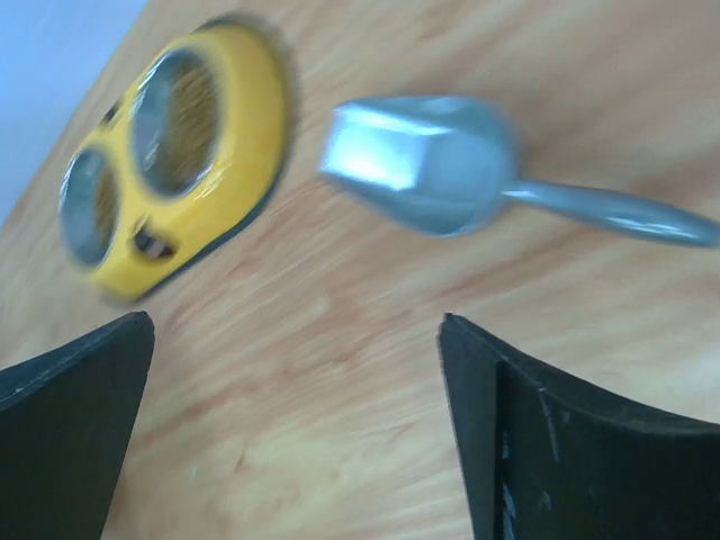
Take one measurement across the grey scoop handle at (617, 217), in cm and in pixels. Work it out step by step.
Actual size ≈ 1.7 cm
Edge pixels: (615, 231), (623, 193)
Size in pixels = sqrt((623 - 615)^2 + (231 - 193)^2) = 39 px
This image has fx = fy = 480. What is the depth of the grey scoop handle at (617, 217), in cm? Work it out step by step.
Depth = focal length * actual size / size in pixels = 480 * 1.7 / 39 = 20.9 cm
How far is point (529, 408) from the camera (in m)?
0.09
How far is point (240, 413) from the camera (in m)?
0.45
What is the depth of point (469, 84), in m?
0.31
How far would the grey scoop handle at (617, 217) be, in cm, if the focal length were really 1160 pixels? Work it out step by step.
Depth = focal length * actual size / size in pixels = 1160 * 1.7 / 39 = 50.6 cm
